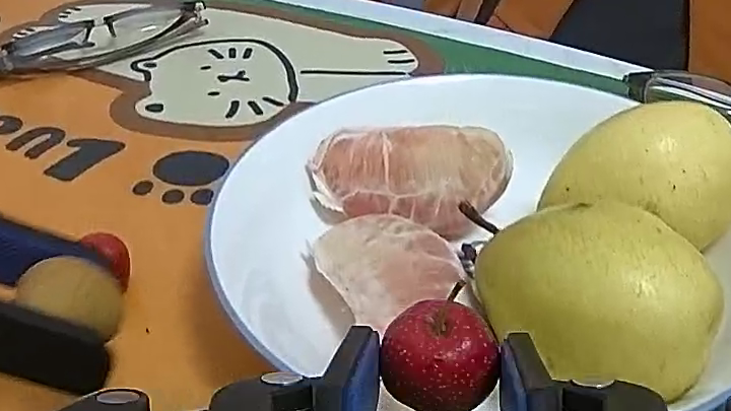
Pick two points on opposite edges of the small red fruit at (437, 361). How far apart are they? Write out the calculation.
Physical span ≈ 2.2 cm
Endpoints: (414, 409), (465, 307)
Apparent span = √((465 − 414)² + (409 − 307)²) = 114 px
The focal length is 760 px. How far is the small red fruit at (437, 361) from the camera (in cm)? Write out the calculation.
Depth = focal length × physical span ÷ apparent span = 760 × 2.2 ÷ 114 = 14.7 cm
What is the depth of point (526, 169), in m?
0.32
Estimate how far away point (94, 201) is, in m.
0.32
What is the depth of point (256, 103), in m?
0.40
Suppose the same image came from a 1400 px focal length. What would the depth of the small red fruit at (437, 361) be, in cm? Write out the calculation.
Depth = focal length × physical span ÷ apparent span = 1400 × 2.2 ÷ 114 = 27.0 cm
